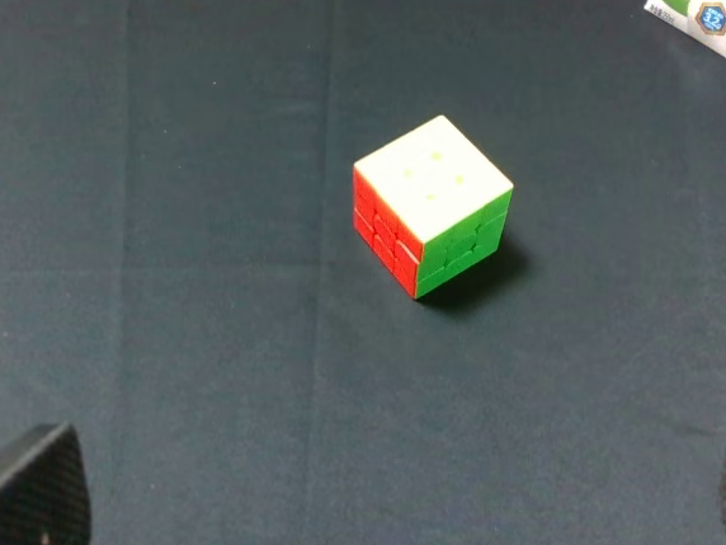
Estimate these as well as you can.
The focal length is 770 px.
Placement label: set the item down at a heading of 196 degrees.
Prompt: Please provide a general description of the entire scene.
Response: A puzzle cube with white, red and green faces visible rests on a dark, creased cloth. Part of a white item with printed markings appears in the upper right corner, and a dark, textured object intrudes at the lower left edge.

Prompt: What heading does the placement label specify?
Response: 196 degrees

Prompt: Is the separation between the spot at pixel (17, 43) and the camera under 0.3m?
Response: no

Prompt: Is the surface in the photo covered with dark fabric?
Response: Yes, the surface is covered with dark fabric.

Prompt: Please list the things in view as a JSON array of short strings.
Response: ["puzzle cube", "dark cloth", "partly visible white printed item", "dark textured object at the lower left edge"]

